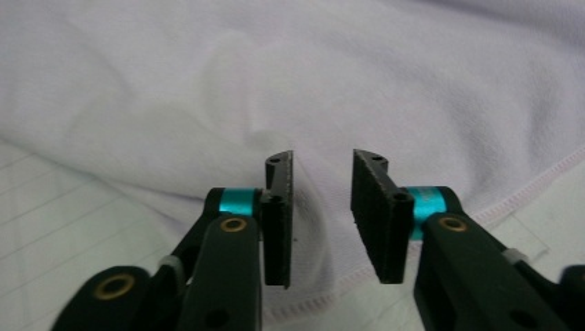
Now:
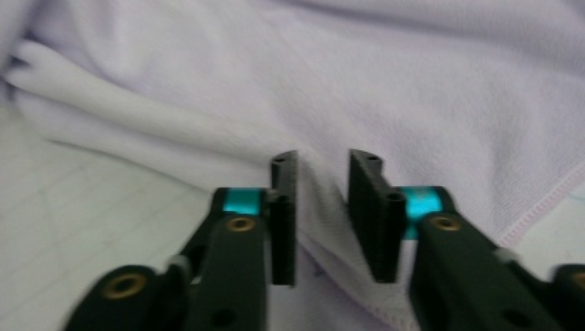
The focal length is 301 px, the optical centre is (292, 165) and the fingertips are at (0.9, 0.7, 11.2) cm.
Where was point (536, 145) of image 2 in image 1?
[568, 113]
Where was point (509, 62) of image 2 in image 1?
[549, 46]
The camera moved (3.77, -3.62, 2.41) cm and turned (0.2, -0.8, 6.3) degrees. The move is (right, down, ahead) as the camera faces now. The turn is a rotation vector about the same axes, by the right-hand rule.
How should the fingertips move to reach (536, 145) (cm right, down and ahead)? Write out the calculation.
Match in image 1: (568, 113)
Lens distortion: small
With the camera's turn undone = (568, 113) rotated by (-0.2, 0.8, -6.3) degrees = (568, 83)
Shift in y = 83 - 145 = -62 px
Pixels from centre = 83 - 165 = -82 px
Depth = (focal length · move down - pixels from centre · move ahead) / shift = (301 · (-3.62) - (-82) · 2.41) / (-62) = (-1089.62 - (-197.62)) / (-62) = -892 / (-62) = 14.4 cm
Right of the camera = (x - centre x) · depth / focal length = (536 - 292) · 14.4 / 301 = 11.7 cm
Down from the camera = (y - centre y) · depth / focal length = (145 - 165) · 14.4 / 301 = -1.0 cm
From the fingertips = (right, down, depth) - fingertips = (11.7, -1.0, 14.4) - (0.9, 0.7, 11.2) = (10.8, -1.7, 3.2) cm
Between the fingers? no
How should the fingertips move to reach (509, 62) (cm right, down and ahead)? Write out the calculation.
Match in image 1: (549, 46)
Lens distortion: small
With the camera's turn undone = (549, 46) rotated by (-0.2, 0.8, -6.3) degrees = (541, 18)
Shift in y = 18 - 62 = -44 px
Pixels from centre = 18 - 165 = -147 px
Depth = (focal length · move down - pixels from centre · move ahead) / shift = (301 · (-3.62) - (-147) · 2.41) / (-44) = (-1089.62 - (-354.27)) / (-44) = -735.35 / (-44) = 16.7 cm
Right of the camera ≈ 12.2 cm
Down from the camera ≈ -5.8 cm
From the fingertips = (right, down, depth) - fingertips = (12.2, -5.8, 16.7) - (0.9, 0.7, 11.2) = (11.3, -6.5, 5.5) cm
Between the fingers? no
